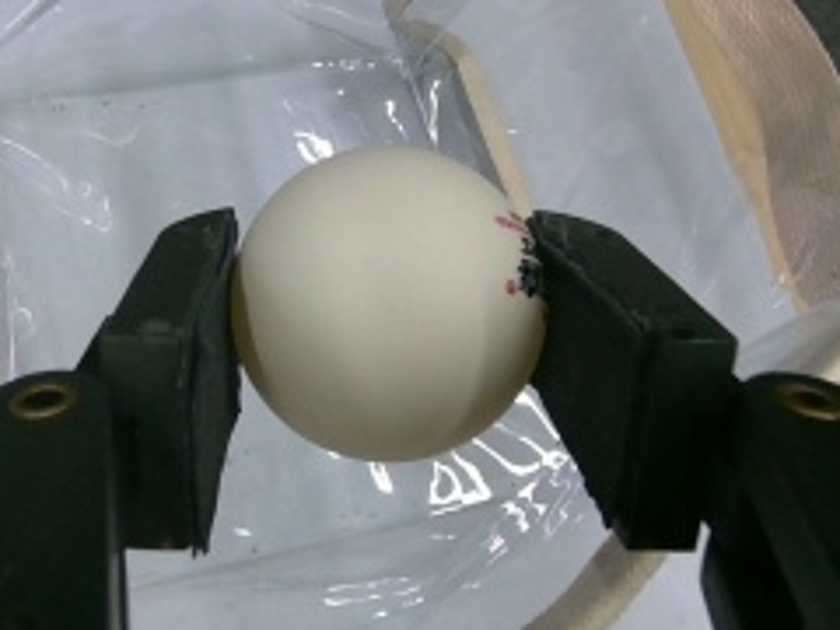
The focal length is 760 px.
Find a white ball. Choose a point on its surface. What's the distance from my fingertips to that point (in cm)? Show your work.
Where the fingertips would meet: pixel (380, 270), depth ≈ 11.2 cm
White ball: pixel (386, 306), depth ≈ 8.3 cm
Ahead = object depth - fingertip depth = 8.3 - 11.2 = -2.9 cm
Right of the fingertips ≈ -0.2 cm
Down from the fingertips ≈ 0.2 cm
Distance = √(ahead² + right² + down²) = √((-2.9)² + (-0.2)² + 0.2²) = 2.9 cm
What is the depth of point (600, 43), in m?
0.397
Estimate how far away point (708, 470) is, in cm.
7.3
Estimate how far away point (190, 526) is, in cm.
7.6
